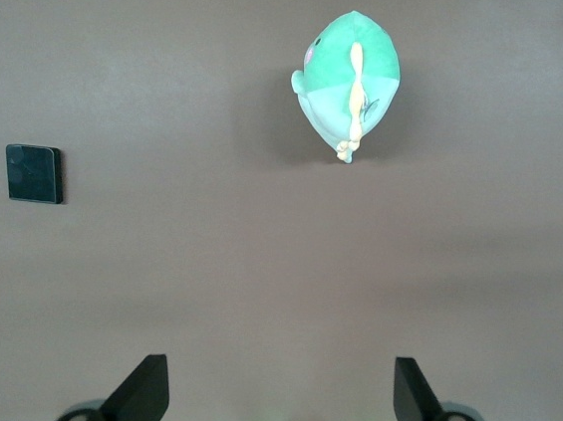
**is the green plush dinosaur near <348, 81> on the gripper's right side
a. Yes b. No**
a

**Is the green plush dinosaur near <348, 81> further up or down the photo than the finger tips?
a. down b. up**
b

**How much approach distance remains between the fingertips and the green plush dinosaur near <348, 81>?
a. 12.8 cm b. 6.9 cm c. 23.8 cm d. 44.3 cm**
c

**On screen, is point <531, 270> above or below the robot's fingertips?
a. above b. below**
a

